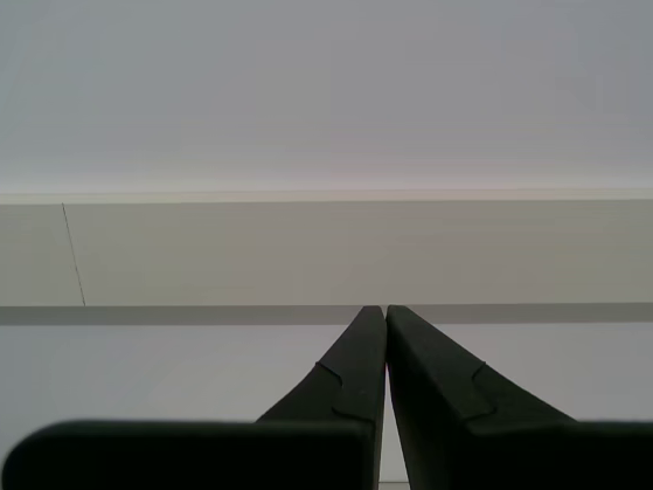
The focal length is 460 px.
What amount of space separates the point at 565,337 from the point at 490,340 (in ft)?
0.274

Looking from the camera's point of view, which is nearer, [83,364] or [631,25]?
[631,25]

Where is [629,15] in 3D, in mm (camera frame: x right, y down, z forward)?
(274, -207, 405)

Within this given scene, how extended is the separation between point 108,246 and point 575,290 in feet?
1.588

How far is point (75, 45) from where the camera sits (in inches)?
16.60

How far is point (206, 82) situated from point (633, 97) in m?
0.407

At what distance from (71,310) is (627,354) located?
0.623 metres

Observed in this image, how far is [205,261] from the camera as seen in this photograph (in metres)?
0.467

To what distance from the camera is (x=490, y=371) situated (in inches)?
2.69

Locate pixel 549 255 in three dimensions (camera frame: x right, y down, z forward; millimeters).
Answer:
(226, 11, 456)

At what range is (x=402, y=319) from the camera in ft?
0.307

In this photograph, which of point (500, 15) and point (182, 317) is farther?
point (182, 317)

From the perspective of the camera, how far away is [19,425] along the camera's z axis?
1.819 feet

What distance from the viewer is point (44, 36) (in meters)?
0.420

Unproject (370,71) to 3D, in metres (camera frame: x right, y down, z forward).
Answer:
(0.042, -0.162, 0.425)

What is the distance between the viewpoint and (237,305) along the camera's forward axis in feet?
1.587

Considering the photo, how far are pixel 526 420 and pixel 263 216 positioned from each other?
40.6 centimetres

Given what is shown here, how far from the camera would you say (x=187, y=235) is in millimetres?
458

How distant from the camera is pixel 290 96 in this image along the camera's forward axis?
17.06 inches

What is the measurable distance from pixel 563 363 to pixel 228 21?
501mm
